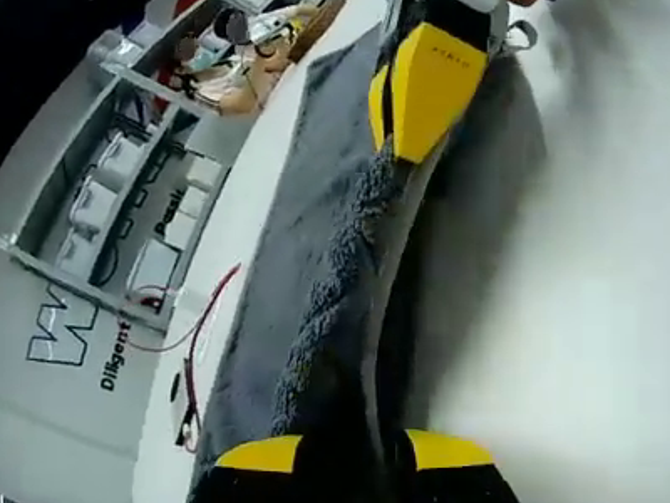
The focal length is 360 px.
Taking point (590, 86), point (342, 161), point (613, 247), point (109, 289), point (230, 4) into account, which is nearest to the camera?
point (613, 247)

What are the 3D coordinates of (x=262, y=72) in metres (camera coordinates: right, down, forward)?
(-0.326, -0.796, 1.412)

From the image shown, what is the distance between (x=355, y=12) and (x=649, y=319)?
0.924 meters

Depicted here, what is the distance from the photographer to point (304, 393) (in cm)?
11.1

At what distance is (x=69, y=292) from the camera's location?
2045 mm

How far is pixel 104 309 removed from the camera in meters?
2.177

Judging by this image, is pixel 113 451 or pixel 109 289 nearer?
pixel 113 451

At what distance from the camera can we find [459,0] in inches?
3.67

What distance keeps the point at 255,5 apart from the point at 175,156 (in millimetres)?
1866

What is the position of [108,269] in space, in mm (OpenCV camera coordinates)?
(-1717, 101, 2277)

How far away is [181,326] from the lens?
73.8 cm

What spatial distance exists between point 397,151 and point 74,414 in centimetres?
279.2

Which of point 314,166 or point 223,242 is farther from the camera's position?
point 223,242

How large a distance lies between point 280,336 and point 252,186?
1.481 ft

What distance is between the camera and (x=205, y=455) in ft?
0.914

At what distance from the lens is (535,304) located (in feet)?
0.349

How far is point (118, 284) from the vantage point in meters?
2.301

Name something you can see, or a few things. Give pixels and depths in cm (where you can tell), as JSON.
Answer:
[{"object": "white table", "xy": [644, 316], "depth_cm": 7.2}, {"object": "red cable", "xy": [191, 356]}, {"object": "dark grey towel", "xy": [309, 230], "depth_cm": 29.3}]
